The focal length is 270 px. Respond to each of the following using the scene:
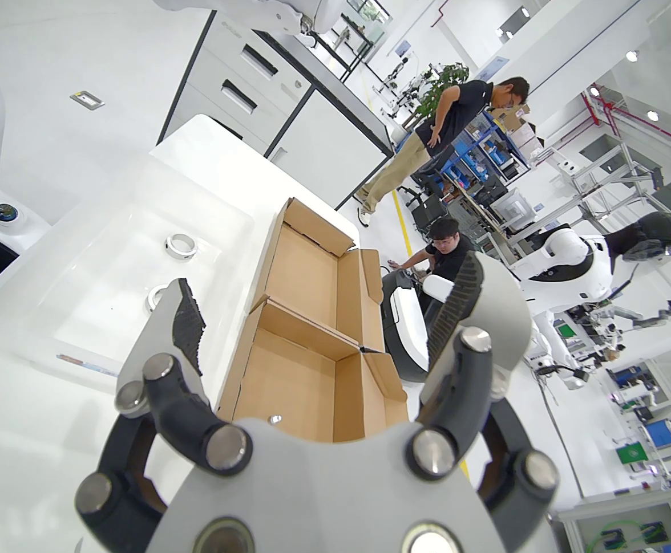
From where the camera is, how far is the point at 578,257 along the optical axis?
1153 millimetres

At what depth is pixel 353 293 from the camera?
660mm

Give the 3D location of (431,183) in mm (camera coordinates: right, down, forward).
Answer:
(1479, -1478, 4269)

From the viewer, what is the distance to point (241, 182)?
0.68 metres

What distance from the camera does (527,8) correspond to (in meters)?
4.94

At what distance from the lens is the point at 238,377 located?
362 mm

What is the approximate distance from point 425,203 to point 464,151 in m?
1.15

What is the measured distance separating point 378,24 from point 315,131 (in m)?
6.43

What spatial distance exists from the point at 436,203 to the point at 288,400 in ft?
13.37

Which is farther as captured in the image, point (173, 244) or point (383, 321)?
point (383, 321)

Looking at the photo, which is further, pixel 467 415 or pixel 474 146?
pixel 474 146

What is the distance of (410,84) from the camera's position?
5627 millimetres

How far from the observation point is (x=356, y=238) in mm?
933

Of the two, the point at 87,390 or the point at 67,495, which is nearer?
the point at 67,495

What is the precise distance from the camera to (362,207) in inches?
120.95

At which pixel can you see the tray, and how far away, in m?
[96,256], 0.365 m

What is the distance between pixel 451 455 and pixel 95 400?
38.0cm

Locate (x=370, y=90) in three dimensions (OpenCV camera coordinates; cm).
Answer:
(73.4, -417.4, 588.7)
